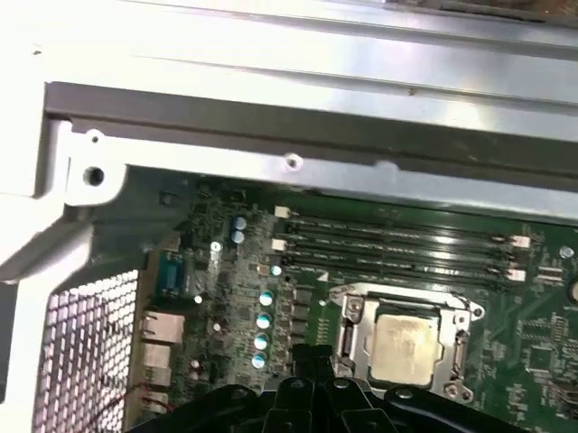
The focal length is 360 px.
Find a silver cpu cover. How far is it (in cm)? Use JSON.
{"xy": [402, 336], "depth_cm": 22.8}
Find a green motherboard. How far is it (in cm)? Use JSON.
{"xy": [257, 262], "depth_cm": 23.8}
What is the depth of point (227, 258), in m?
0.239
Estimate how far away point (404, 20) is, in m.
0.258
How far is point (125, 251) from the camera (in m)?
0.154
